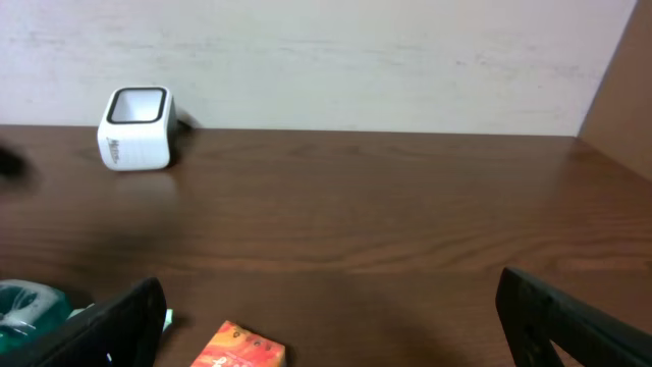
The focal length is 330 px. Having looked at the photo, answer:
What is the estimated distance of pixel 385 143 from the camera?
22.76 inches

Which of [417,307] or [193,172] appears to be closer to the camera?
[417,307]

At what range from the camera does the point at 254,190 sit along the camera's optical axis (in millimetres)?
438

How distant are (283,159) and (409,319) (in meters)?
0.311

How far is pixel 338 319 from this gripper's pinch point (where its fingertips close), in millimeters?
198

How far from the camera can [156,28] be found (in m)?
0.514

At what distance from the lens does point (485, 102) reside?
60.1 cm

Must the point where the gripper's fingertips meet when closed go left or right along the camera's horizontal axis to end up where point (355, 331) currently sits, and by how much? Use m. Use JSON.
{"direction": "right", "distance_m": 0.026}

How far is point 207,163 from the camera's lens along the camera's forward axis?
0.493m

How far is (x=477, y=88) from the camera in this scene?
586 mm

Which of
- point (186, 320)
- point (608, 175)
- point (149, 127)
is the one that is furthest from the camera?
point (608, 175)

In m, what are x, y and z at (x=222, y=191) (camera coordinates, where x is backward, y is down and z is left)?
(-0.433, 0.012, 0.132)

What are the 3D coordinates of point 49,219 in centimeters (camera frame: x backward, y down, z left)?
(-36.8, 4.2, 30.8)

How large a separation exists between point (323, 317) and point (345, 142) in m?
0.353

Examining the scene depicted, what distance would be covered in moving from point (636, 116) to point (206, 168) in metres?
0.689

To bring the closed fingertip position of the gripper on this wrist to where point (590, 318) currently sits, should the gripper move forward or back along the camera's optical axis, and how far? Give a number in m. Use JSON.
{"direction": "back", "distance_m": 0.030}

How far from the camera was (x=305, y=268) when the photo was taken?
0.322 metres

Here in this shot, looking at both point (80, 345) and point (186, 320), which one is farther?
point (186, 320)

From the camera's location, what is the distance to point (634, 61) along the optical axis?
1.769ft

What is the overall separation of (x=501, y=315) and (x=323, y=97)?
526 mm

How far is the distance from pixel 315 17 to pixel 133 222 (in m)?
0.392

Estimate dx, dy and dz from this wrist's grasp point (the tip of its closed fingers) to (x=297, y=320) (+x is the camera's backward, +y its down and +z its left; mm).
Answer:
(-178, 80, 20)

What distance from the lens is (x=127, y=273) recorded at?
30.6cm

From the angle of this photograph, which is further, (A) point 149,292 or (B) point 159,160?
(B) point 159,160

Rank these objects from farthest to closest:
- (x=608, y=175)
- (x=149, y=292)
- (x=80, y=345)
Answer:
(x=608, y=175), (x=149, y=292), (x=80, y=345)

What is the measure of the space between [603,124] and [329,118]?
1.631ft

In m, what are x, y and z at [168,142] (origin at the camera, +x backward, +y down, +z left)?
(-0.461, -0.056, 0.216)
